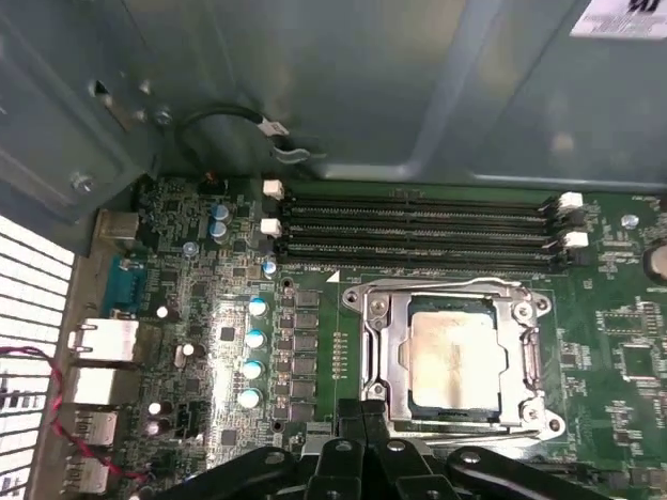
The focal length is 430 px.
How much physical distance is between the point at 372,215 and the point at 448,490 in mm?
148

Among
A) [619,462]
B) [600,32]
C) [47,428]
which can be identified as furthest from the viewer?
[619,462]

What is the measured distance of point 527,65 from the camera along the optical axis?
0.14m

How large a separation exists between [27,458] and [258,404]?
0.09 meters

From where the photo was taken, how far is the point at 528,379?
193 millimetres

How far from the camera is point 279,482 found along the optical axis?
101 mm

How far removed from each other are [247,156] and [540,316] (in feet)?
0.54

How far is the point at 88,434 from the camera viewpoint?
0.566ft

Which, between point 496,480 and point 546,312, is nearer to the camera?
point 496,480

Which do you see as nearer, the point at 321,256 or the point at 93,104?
the point at 93,104

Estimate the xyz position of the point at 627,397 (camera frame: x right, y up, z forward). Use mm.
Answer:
(139, -70, 197)

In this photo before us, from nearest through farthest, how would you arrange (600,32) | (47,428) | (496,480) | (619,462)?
(496,480) → (600,32) → (47,428) → (619,462)

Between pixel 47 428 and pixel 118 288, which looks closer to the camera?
pixel 47 428

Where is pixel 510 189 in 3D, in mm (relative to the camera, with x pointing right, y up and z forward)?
(94, 32, 226)

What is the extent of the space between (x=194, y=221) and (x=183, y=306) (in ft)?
0.14

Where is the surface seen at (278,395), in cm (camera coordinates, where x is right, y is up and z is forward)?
(-2.5, -6.7, 19.4)

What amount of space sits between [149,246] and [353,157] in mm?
110

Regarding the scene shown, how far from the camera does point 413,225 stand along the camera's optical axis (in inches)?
8.56

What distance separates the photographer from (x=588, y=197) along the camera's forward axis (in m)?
0.23

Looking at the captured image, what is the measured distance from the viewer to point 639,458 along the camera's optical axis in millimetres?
189

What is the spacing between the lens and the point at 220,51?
14.5cm

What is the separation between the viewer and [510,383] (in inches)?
7.51

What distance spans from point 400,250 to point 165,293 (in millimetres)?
118
